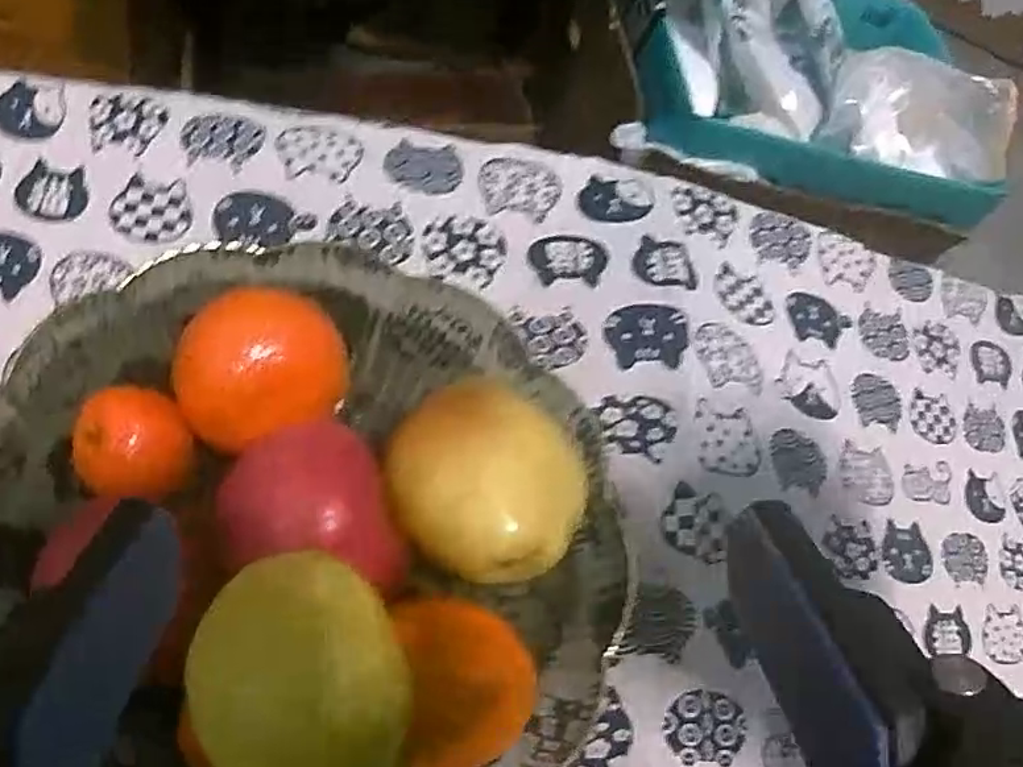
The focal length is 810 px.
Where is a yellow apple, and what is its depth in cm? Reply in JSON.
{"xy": [485, 479], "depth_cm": 25.7}
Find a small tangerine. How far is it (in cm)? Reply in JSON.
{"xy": [132, 439], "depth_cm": 27.6}
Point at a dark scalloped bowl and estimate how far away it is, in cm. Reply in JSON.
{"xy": [0, 439], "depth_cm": 29.4}
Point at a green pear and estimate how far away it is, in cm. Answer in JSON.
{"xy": [299, 689], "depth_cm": 18.5}
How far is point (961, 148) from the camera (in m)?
0.599
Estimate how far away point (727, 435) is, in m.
0.349
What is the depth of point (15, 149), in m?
0.366
